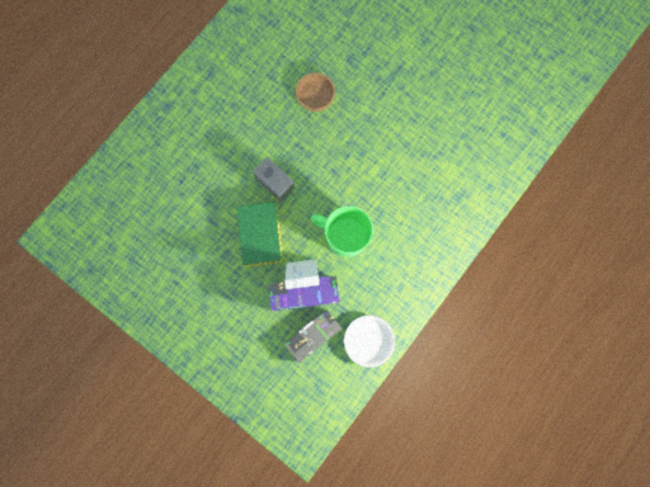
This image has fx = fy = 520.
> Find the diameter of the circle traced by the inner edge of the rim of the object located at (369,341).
about 7.7 cm
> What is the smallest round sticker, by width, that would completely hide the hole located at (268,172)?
about 1.8 cm
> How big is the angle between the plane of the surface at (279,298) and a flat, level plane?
about 0°
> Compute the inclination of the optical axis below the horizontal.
about 82°
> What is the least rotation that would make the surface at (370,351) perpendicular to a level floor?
about 90°
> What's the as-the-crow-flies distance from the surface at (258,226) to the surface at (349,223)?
about 15.5 cm
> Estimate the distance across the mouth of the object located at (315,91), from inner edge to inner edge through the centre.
about 6.3 cm
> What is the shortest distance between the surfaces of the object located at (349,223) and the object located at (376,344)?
about 10.2 cm
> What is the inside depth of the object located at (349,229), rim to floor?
about 7.5 cm
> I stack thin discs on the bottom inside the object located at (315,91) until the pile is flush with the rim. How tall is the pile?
about 1.5 cm
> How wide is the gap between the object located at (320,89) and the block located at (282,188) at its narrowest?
about 11.6 cm
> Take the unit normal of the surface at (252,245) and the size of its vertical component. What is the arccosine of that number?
about 0°
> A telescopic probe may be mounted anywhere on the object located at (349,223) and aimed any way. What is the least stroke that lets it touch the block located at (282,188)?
about 6.2 cm
